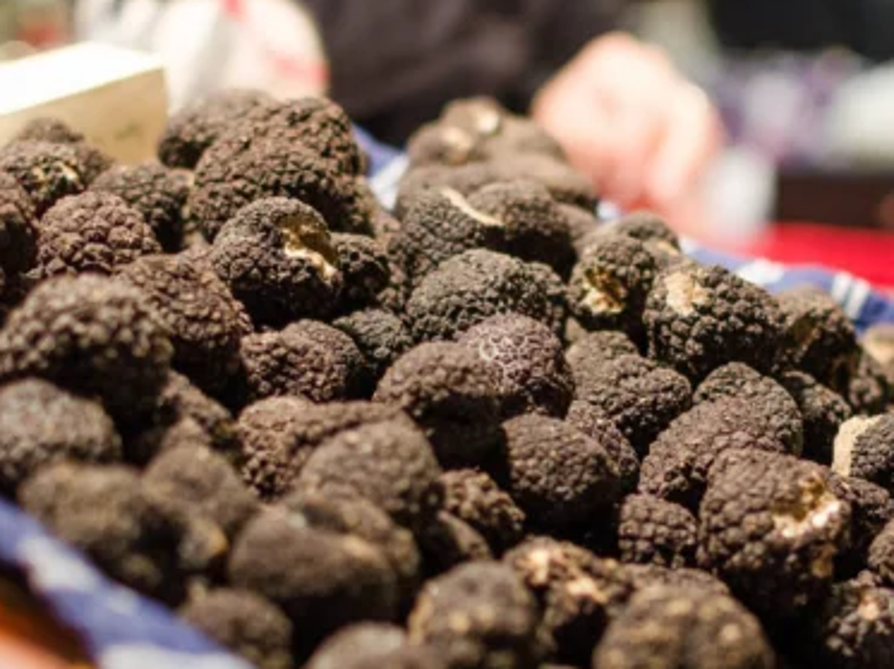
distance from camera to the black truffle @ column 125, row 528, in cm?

around 49.9 cm

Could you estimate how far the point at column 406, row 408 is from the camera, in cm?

around 54.3 cm

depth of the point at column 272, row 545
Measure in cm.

around 50.3 cm

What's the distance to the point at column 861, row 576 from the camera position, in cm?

around 55.1 cm

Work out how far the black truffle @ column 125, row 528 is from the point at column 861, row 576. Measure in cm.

around 16.9 cm

